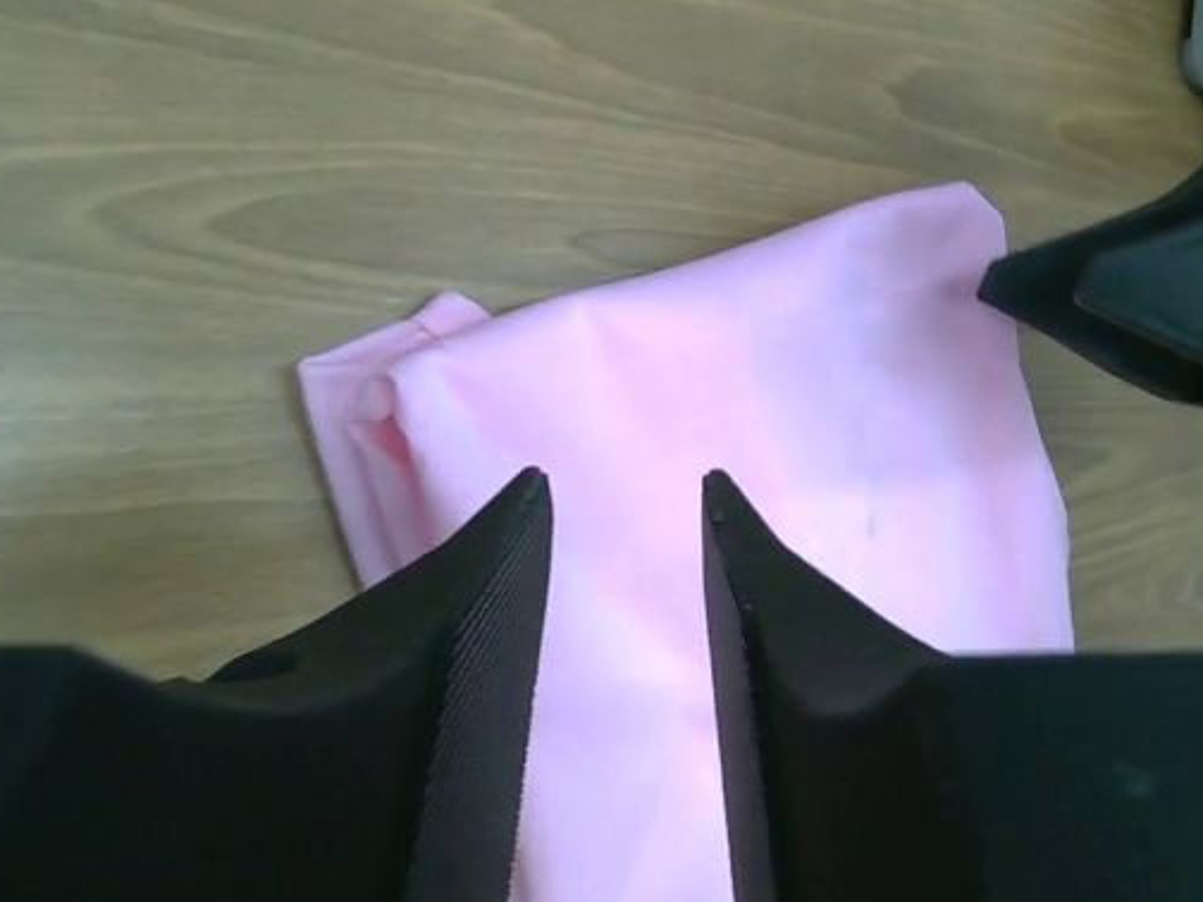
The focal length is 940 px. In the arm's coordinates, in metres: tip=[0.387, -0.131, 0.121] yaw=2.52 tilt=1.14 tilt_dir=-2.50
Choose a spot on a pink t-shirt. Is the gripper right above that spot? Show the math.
Pink t-shirt: at (796, 411)
Spot straight below the gripper: (425, 506)
Offset right in the image ≈ 0.116 m
Offset up in the image ≈ 0.032 m
Image right, in the arm's axes = (cos(yaw), sin(yaw)) = (cos(2.52), sin(2.52)) = (-0.813, 0.582)
Image up, in the arm's axes = (-sin(yaw), cos(yaw)) = (-0.582, -0.813)
Move = offset right × image right + offset up × image up = 0.116 × (-0.813, 0.582) + 0.032 × (-0.582, -0.813) = (-0.113, 0.041) m
Target = tip + move = (0.387, -0.131) + (-0.113, 0.041) = (0.274, -0.090) m
Length of the move = √((-0.113)² + 0.041²) = 0.120 m
Lined up (within 0.02 m)? 0.120 ≥ 0.02, so no
